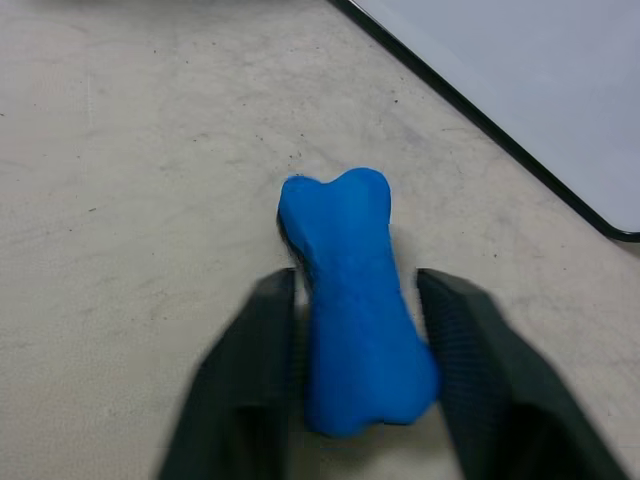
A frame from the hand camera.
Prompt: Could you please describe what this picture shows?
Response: A blue bone-shaped object lies between two dark gripper fingers on a pale, scuffed surface, with part of a white, dark-edged flat item at the upper right.

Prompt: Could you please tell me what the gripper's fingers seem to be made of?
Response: Black plastic or rubber

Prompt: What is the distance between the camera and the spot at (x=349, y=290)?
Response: It's 0.091 meters away.

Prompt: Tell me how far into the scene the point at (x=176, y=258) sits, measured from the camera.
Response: The point at (x=176, y=258) sits about 0.117 meters away.

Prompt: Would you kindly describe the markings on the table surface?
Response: The pale surface has faint scuffs, scratches and small dark specks.

